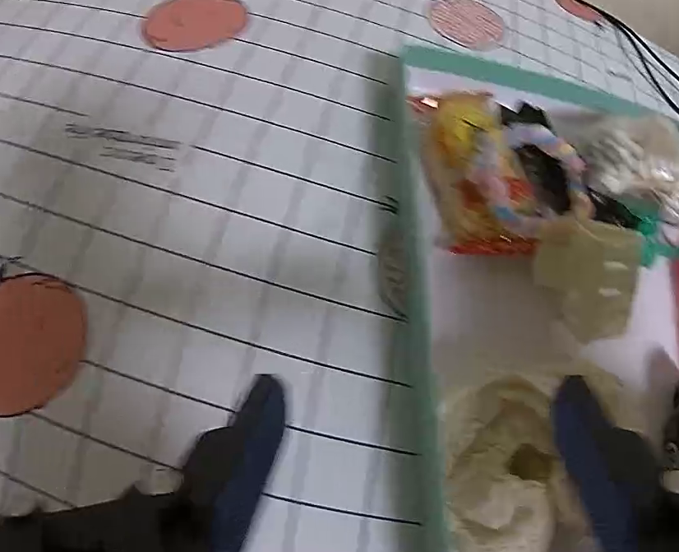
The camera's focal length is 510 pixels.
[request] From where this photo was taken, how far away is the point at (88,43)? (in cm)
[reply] 25.8 centimeters or so.
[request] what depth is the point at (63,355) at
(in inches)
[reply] Somewhere near 7.3 inches.
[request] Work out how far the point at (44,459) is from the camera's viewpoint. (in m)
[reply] 0.167 meters from the camera.
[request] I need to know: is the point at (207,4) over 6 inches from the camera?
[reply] Yes.
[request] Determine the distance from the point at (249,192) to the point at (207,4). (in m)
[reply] Around 0.153 meters.
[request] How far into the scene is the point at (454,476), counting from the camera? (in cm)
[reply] Estimated at 18.6 centimeters.
